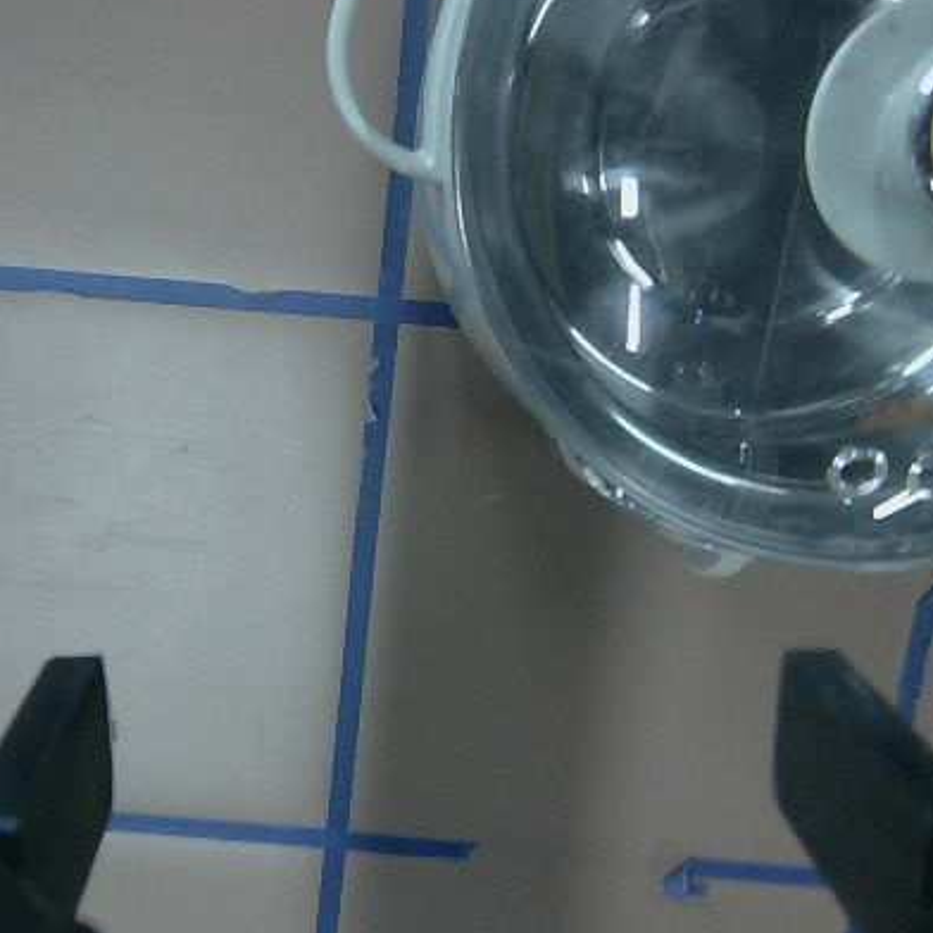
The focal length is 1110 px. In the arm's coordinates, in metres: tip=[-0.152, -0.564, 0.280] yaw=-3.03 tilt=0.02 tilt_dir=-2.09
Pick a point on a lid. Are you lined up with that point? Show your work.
Lid: at (777, 115)
Going straight down, the gripper lands at: (398, 369)
Gap right in the image ≈ 0.128 m
Gap up in the image ≈ 0.093 m
Image right, in the arm's axes = (cos(yaw), sin(yaw)) = (cos(-3.03), sin(-3.03)) = (-0.994, -0.111)
Image up, in the arm's axes = (-sin(yaw), cos(yaw)) = (0.111, -0.994)
Move = gap right × image right + gap up × image up = 0.128 × (-0.994, -0.111) + 0.093 × (0.111, -0.994) = (-0.117, -0.107) m
New position = tip + move = (-0.152, -0.564) + (-0.117, -0.107) = (-0.269, -0.671) m
Distance to move = √((-0.117)² + (-0.107)²) = 0.159 m
Lined up (within 0.02 m)? 0.159 ≥ 0.02, so no
